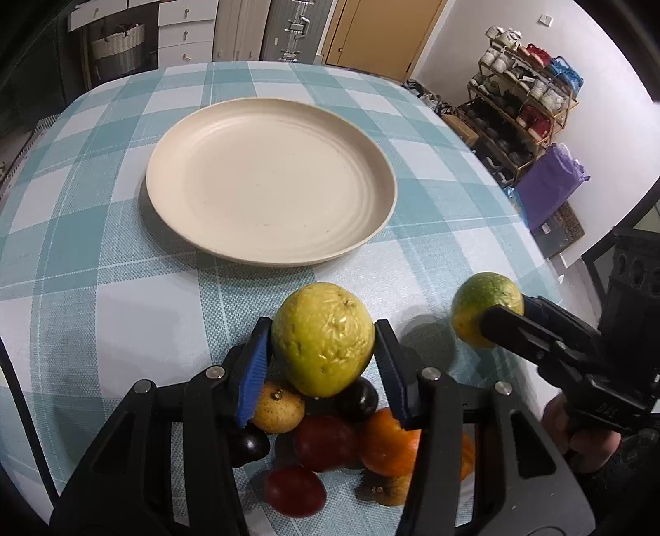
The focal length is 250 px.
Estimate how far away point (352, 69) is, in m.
1.808
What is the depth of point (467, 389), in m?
0.068
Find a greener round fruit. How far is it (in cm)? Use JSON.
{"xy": [321, 332], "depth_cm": 9.6}
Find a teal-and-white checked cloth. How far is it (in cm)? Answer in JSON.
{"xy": [108, 302], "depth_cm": 11.5}
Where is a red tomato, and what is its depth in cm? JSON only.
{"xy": [326, 442], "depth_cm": 9.2}
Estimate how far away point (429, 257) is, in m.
0.202
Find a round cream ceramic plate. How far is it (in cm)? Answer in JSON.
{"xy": [258, 181], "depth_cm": 19.1}
